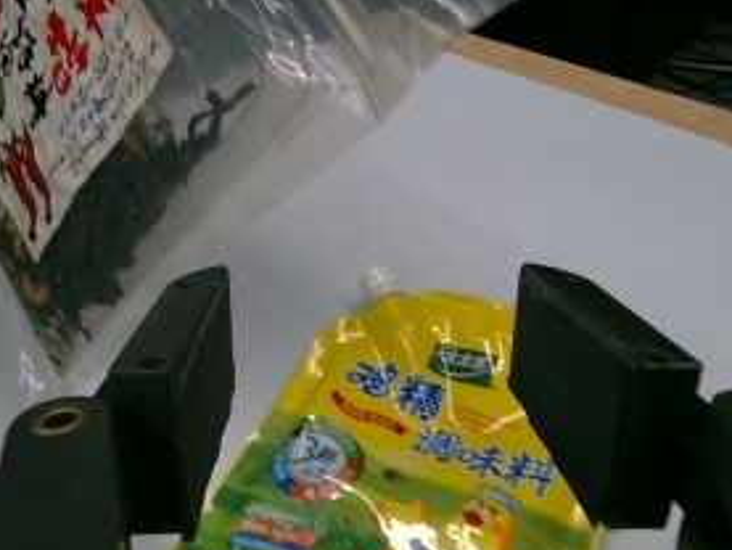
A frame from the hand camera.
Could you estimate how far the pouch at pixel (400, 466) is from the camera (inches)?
About 9.8 inches
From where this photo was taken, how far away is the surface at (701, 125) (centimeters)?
About 45.0 centimeters
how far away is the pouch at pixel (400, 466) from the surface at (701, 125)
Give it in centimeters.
About 36.7 centimeters
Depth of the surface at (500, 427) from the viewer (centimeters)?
About 26.7 centimeters
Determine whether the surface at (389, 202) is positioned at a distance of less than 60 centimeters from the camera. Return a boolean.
True
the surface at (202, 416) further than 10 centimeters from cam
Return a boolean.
False
